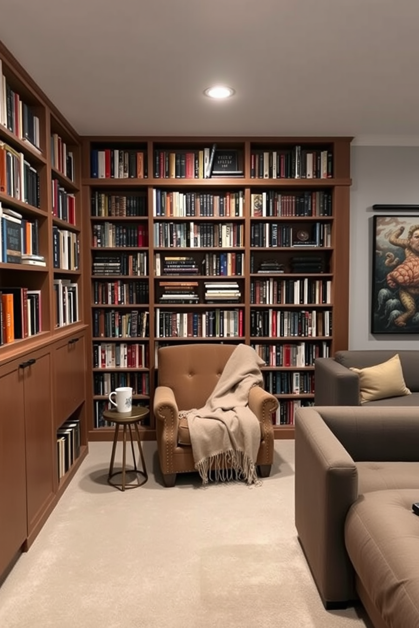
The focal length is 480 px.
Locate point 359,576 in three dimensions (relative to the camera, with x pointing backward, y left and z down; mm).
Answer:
(-1697, -529, 926)

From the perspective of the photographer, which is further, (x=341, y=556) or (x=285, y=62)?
(x=285, y=62)

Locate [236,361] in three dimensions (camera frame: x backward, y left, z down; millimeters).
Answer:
(-3605, -204, 359)

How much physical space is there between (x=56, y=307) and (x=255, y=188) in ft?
6.30

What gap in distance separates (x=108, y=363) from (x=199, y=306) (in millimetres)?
914

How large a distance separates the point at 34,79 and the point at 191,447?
238 centimetres

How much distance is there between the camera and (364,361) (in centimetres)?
382

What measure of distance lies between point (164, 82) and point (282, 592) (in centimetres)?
268

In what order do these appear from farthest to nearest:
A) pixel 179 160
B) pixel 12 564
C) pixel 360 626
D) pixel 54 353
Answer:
pixel 179 160, pixel 54 353, pixel 12 564, pixel 360 626

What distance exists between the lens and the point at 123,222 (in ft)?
13.6

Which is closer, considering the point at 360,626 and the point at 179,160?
the point at 360,626

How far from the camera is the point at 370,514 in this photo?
5.61 ft

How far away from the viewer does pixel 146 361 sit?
13.4 ft

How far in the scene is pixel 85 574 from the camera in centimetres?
221

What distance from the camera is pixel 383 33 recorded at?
2230mm

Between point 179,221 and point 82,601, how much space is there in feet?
9.37

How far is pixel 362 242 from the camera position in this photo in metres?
4.14

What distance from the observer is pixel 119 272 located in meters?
4.05

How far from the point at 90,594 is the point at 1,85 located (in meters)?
2.35

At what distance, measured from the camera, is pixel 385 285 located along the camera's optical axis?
411 centimetres

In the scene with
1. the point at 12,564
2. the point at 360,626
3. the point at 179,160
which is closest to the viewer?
the point at 360,626

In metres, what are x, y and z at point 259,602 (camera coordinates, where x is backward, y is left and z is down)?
(-2.01, -0.21, 1.20)

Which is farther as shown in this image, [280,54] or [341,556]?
[280,54]
